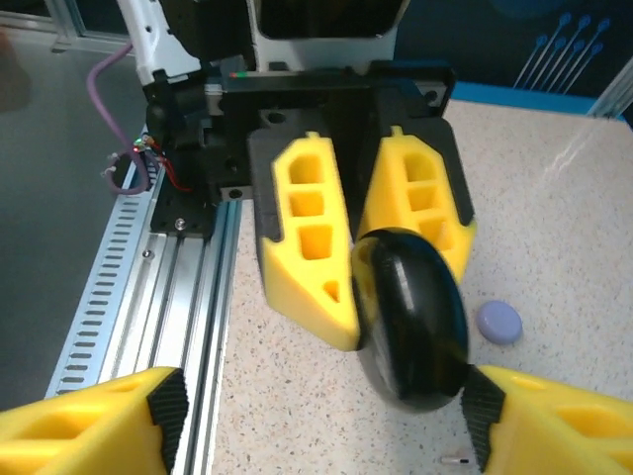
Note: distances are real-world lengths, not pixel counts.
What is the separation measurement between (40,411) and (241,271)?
0.369 m

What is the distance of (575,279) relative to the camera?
1.635ft

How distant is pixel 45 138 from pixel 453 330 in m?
0.599

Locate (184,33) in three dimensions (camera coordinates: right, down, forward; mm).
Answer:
(-85, -132, 243)

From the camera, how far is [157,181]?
49.0 cm

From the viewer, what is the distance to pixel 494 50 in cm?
71.1

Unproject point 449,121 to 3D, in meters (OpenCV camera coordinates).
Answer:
(0.225, -0.206, 0.660)

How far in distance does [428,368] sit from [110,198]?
0.479 metres

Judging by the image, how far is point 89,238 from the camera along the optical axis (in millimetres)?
435

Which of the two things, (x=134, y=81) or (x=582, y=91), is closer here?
(x=134, y=81)

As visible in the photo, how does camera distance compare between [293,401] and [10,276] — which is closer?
[293,401]

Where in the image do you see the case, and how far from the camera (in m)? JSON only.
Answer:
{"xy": [412, 322], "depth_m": 0.089}

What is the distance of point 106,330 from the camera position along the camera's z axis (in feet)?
1.238

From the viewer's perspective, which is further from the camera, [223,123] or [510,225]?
[510,225]

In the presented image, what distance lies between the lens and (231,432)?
34.2 cm

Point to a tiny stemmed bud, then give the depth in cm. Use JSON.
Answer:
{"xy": [454, 460], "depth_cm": 35.2}

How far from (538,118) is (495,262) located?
0.376 meters

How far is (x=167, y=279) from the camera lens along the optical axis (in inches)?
16.48

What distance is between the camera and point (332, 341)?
0.115 metres
